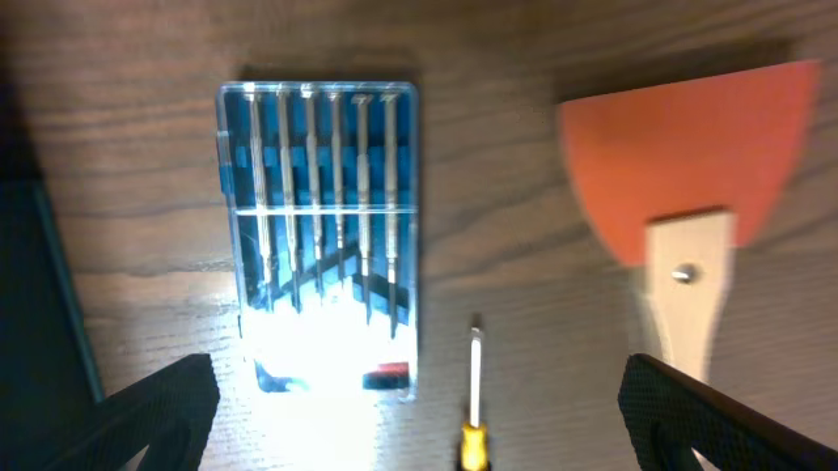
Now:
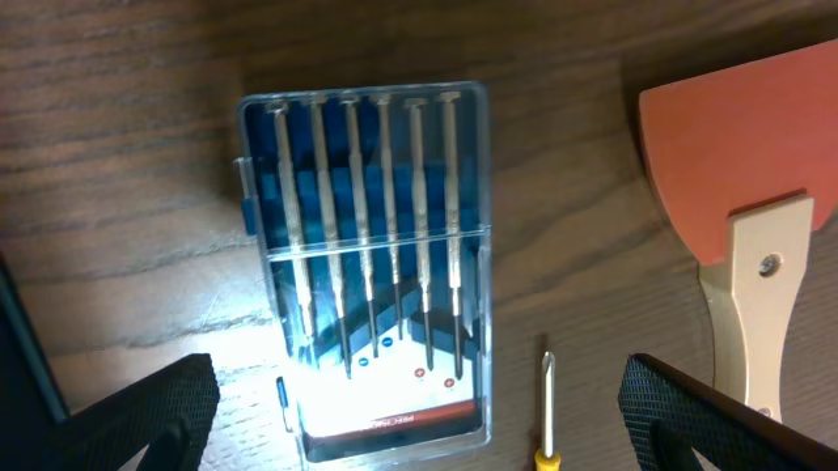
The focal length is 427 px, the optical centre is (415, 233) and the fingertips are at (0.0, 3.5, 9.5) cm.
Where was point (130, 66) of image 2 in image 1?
[149, 56]
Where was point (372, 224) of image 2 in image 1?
[323, 195]
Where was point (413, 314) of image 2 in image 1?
[353, 276]
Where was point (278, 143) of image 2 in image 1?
[251, 123]
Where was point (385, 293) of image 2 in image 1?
[331, 255]
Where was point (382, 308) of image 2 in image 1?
[328, 267]
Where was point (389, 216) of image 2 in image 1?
[337, 190]
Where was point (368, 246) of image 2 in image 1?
[319, 213]
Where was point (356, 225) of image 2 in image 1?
[310, 194]
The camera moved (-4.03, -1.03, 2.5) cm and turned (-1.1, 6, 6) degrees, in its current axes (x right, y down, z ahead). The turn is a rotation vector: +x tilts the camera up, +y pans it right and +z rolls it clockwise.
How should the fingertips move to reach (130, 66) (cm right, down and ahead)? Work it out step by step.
In image 1: (149, 56)
Lens distortion: small
Corrected for the turn = (149, 56) rotated by (1.1, -6, -6) degrees = (60, 66)
Disparity in x = 60 - 130 = -70 px
Pixels from centre = 60 - 415 = -355 px
Depth = (focal length * move right - pixels from centre * move ahead) / disparity = (427 * (-4.03) - (-355) * 2.5) / (-70) = (-1720.81 - (-887.5)) / (-70) = -833.31 / (-70) = 11.9 cm
Right of the camera: about -8.1 cm
Down from the camera: about -4.8 cm
From the fingertips = (right, down, depth) - fingertips = (-8.1, -4.8, 11.9) - (0.0, 3.5, 9.5) = (-8.1, -8.3, 2.4) cm
Between the fingers? no
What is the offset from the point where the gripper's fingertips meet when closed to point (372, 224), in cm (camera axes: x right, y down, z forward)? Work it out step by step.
In image 1: (323, 195)
Lens distortion: small
Corrected for the turn = (323, 195) rotated by (1.1, -6, -6) degrees = (271, 198)
Disparity in x = 271 - 372 = -101 px
Pixels from centre = 271 - 415 = -144 px
Depth = (focal length * move right - pixels from centre * move ahead) / disparity = (427 * (-4.03) - (-144) * 2.5) / (-101) = (-1720.81 - (-360)) / (-101) = -1360.81 / (-101) = 13.5 cm
Right of the camera = (x - centre x) * depth / focal length = (372 - 415) * 13.5 / 427 = -1.4 cm
Down from the camera = (y - centre y) * depth / focal length = (224 - 233) * 13.5 / 427 = -0.3 cm
From the fingertips = (right, down, depth) - fingertips = (-1.4, -0.3, 13.5) - (0.0, 3.5, 9.5) = (-1.4, -3.8, 4.0) cm
Between the fingers? no
